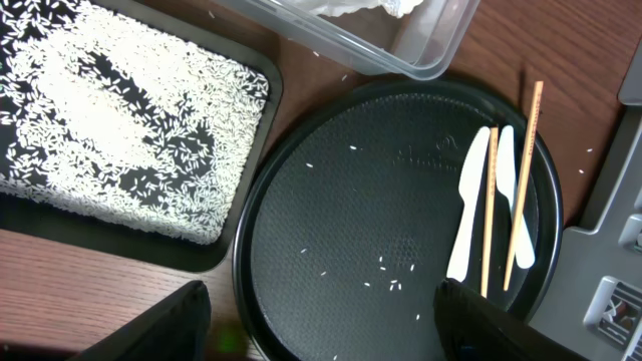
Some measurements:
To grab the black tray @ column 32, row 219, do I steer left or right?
From what I can see, left.
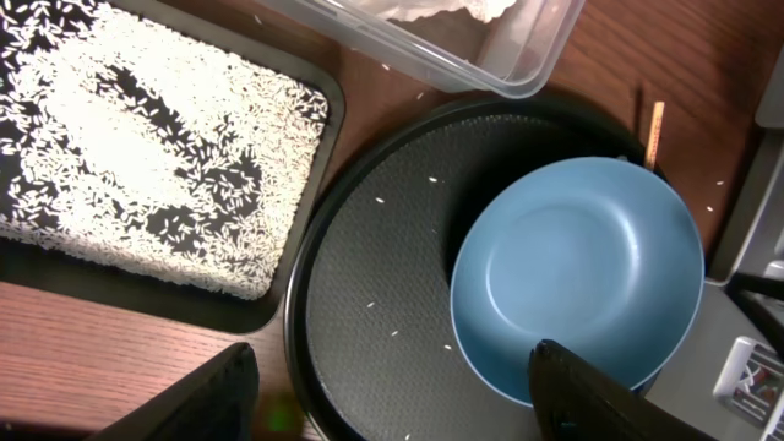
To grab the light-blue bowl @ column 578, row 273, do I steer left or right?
From what I can see, right.
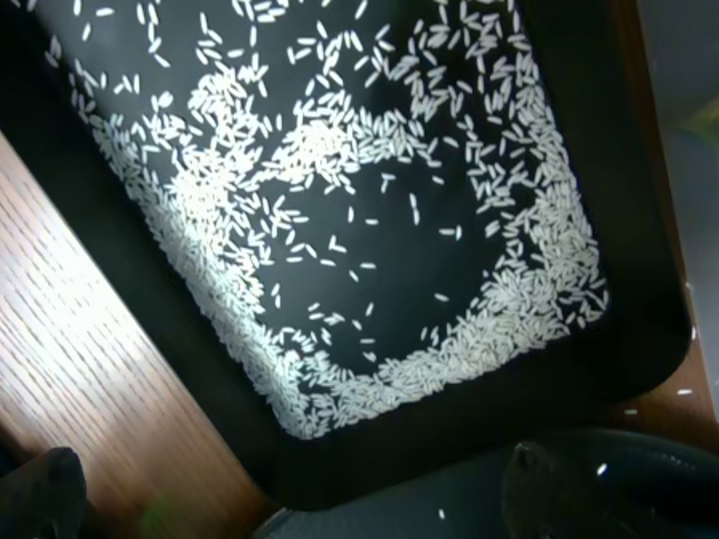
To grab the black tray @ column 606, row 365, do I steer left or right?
From what I can see, right.
